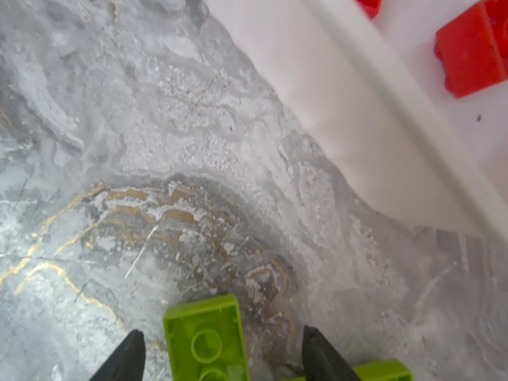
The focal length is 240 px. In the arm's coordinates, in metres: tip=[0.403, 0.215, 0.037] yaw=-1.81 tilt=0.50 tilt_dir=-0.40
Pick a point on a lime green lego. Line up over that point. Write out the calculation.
Lime green lego: at (207, 363)
Going straight down, the gripper lands at: (217, 329)
Offset right in the picture ≈ -0.005 m
Offset up in the picture ≈ -0.015 m
Picture right, in the arm's axes = (cos(yaw), sin(yaw)) = (cos(-1.81), sin(-1.81)) = (-0.237, -0.972)
Picture up, in the arm's axes = (-sin(yaw), cos(yaw)) = (0.972, -0.237)
Move = offset right · picture right + offset up · picture up = -0.005 · (-0.237, -0.972) + (-0.015) · (0.972, -0.237) = (-0.013, 0.008) m
Target = tip + move = (0.403, 0.215) + (-0.013, 0.008) = (0.390, 0.223) m
Length of the move = √((-0.013)² + 0.008²) = 0.015 m
Lined up before the move (within 0.02 m)? 0.015 < 0.02, so yes
